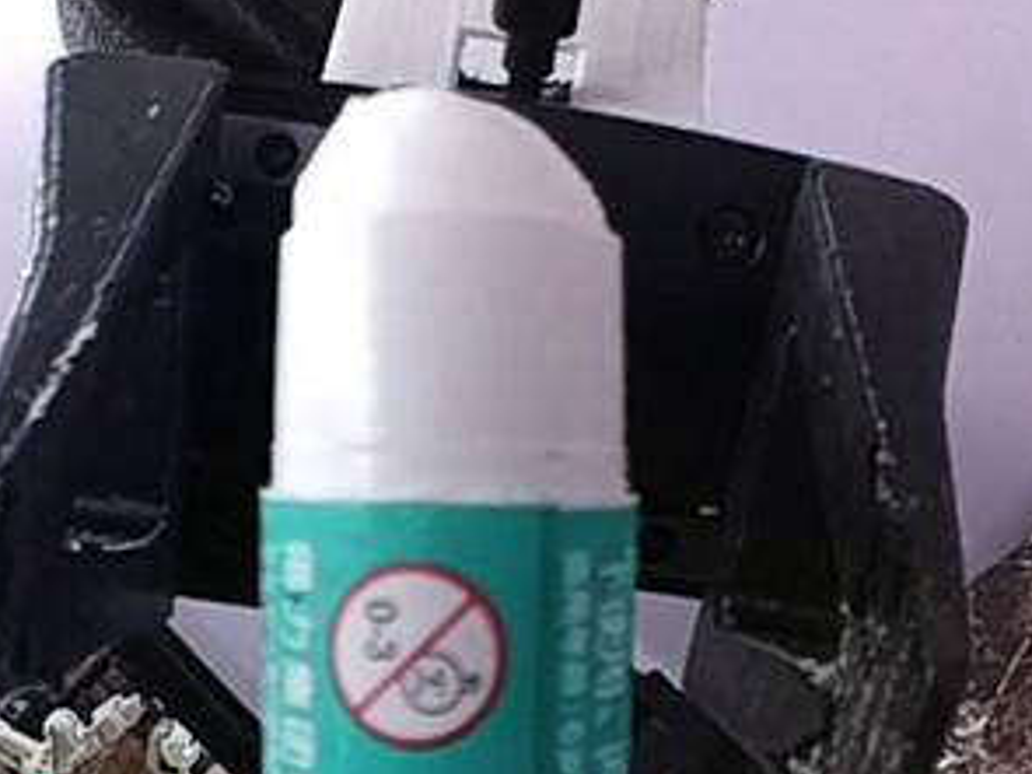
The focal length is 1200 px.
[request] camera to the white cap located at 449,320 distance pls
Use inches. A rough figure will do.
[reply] approx. 3 in
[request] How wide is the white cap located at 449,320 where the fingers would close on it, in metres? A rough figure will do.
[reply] approx. 0.02 m
